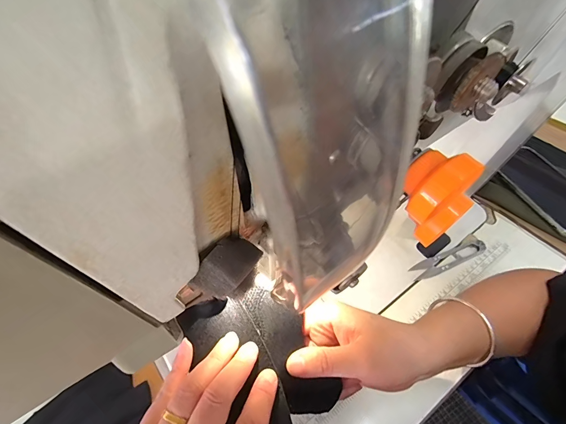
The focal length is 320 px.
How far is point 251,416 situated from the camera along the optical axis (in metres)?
0.192

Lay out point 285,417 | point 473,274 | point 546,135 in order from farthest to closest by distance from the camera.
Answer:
point 546,135 > point 473,274 > point 285,417

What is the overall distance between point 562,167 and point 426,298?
328 mm

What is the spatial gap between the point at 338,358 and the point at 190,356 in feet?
0.350

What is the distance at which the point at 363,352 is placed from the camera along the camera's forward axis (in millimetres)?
231

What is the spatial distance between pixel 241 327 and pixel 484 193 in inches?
18.31

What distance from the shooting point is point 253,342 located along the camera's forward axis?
0.239 meters

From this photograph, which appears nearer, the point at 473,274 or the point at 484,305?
the point at 484,305

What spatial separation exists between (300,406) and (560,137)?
66.2 centimetres

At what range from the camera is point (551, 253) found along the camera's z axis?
457 millimetres

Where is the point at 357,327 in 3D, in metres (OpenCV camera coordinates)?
(0.056, 0.088, 0.243)

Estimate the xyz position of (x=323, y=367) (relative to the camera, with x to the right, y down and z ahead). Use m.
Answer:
(0.029, 0.111, 0.230)

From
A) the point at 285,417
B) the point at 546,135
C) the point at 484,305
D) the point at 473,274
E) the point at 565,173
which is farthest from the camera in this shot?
the point at 546,135

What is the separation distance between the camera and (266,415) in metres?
0.200

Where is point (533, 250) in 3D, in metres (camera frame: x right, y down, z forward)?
(0.367, 0.057, 0.470)

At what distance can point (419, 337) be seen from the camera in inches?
9.86

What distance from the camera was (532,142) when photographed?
0.555 meters

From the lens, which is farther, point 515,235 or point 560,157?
point 560,157

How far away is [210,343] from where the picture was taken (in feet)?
0.784

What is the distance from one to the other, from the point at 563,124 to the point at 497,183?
25.5cm

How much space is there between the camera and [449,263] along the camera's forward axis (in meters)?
0.454

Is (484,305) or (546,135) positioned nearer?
(484,305)

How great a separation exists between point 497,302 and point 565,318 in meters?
0.053
